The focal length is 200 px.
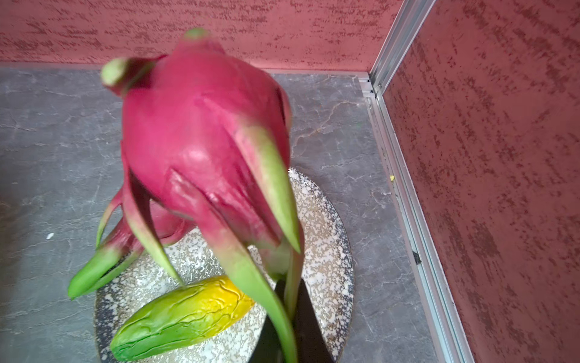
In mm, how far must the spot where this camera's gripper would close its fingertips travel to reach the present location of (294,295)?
22

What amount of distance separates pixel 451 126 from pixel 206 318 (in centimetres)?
37.3

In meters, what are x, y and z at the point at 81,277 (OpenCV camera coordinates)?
(-0.192, 0.088, 0.191)

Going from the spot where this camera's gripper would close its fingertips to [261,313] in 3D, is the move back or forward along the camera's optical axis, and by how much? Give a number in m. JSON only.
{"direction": "forward", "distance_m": 0.126}

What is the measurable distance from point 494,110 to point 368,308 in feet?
0.85

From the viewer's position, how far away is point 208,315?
179mm

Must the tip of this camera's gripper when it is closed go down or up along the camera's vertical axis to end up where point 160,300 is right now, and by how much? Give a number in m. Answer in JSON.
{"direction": "down", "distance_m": 0.053}

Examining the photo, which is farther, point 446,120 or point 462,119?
point 446,120

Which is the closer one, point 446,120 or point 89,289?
point 89,289

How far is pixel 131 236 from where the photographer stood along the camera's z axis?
0.20m

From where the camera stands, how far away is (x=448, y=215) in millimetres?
297

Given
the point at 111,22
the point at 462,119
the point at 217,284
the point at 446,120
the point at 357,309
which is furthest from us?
the point at 111,22

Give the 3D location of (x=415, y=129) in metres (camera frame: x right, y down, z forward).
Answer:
(0.229, -0.078, 0.360)

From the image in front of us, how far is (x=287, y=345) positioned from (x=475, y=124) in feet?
1.06

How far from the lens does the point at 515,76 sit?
0.702 ft

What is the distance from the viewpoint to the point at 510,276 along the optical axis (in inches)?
8.73

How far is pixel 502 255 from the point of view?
0.23m

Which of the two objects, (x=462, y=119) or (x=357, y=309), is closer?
(x=357, y=309)

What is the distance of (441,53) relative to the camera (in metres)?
0.30

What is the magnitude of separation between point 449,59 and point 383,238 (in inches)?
10.09

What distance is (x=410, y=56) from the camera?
1.203ft

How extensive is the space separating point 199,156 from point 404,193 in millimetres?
339

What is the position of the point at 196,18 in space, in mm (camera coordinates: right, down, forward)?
(-150, -246, 338)

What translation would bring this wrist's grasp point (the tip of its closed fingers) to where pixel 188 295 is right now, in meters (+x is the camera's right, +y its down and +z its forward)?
(-0.089, 0.050, 0.090)

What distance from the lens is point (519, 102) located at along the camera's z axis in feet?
0.69

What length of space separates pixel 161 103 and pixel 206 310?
0.17 m

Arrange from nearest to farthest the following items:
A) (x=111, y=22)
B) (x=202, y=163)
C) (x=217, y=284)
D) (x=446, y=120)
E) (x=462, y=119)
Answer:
(x=202, y=163) → (x=217, y=284) → (x=462, y=119) → (x=446, y=120) → (x=111, y=22)
